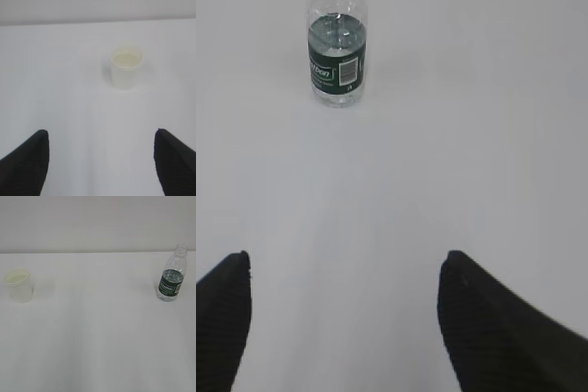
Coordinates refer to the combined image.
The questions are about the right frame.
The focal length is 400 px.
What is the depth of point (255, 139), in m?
0.425
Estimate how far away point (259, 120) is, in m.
0.439
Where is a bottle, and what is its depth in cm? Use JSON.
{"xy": [338, 59], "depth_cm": 38.4}
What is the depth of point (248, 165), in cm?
40.8
